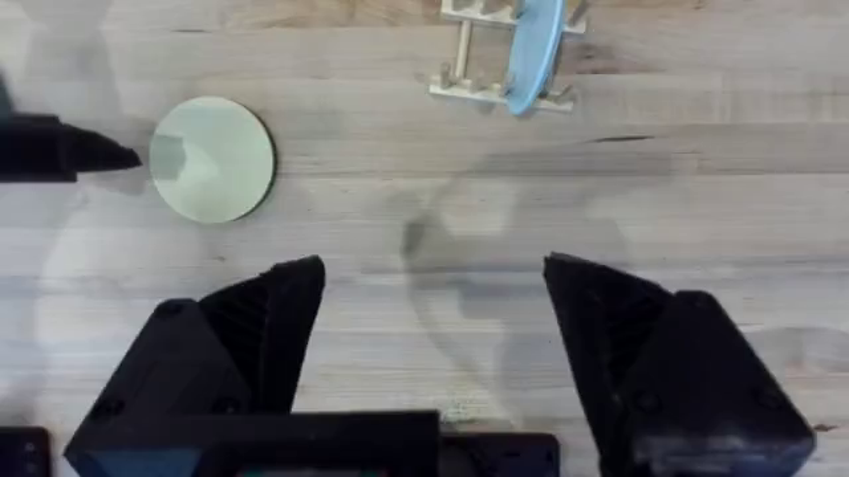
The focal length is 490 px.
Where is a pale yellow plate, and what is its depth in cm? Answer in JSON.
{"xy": [210, 143], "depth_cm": 45.2}
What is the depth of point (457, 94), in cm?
42.7
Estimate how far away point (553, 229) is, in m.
0.448
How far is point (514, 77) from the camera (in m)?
0.405
